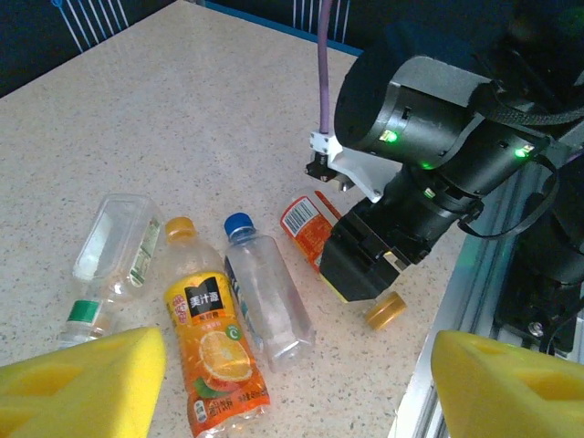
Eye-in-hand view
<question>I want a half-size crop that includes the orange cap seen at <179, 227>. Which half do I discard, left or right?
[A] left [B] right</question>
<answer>[B]</answer>
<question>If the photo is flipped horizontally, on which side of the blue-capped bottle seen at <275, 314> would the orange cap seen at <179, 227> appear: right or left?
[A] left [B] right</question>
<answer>[B]</answer>
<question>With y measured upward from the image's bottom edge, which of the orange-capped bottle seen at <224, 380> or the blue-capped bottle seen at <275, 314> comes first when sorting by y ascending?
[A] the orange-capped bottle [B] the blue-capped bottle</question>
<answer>[A]</answer>
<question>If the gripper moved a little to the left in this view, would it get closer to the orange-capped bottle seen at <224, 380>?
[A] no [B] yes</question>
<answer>[B]</answer>
